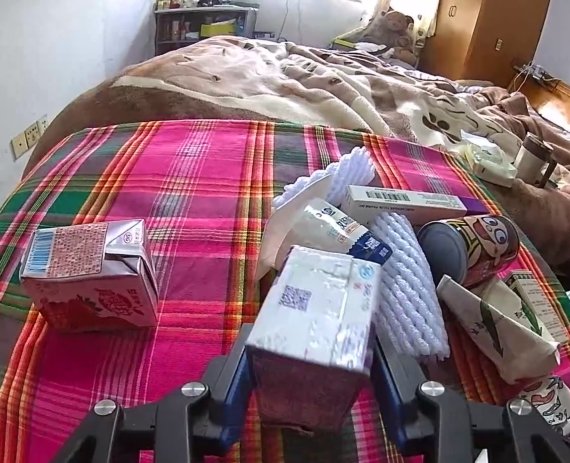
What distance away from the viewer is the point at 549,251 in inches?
21.08

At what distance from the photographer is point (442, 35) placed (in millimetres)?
1758

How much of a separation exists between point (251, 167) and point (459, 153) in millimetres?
530

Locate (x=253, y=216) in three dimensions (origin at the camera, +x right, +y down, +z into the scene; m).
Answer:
(-0.024, -0.012, 0.236)

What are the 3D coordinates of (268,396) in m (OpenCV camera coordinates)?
(-0.007, 0.061, 0.103)

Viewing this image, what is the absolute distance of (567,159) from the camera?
74.5 cm

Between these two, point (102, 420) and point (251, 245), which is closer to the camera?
point (102, 420)

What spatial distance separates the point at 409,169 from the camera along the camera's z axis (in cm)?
33.3

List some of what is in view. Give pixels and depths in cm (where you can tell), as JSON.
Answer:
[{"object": "pink carton", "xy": [89, 281], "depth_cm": 11.9}, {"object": "lidded mug", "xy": [532, 156], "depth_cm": 55.7}, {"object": "plaid cloth", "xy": [199, 181], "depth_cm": 26.2}, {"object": "tissue pack", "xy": [492, 166], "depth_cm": 50.9}, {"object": "brown blanket", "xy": [318, 87]}]

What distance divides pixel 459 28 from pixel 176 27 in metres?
2.00

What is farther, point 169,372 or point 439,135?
point 439,135

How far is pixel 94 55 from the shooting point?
1173 millimetres

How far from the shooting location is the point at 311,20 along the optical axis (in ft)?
6.77

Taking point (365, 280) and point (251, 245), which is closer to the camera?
point (365, 280)

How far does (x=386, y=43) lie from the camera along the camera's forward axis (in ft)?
6.56

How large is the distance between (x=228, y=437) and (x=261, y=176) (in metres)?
0.24

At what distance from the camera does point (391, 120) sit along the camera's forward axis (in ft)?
2.10

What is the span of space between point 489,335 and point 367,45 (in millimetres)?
2390
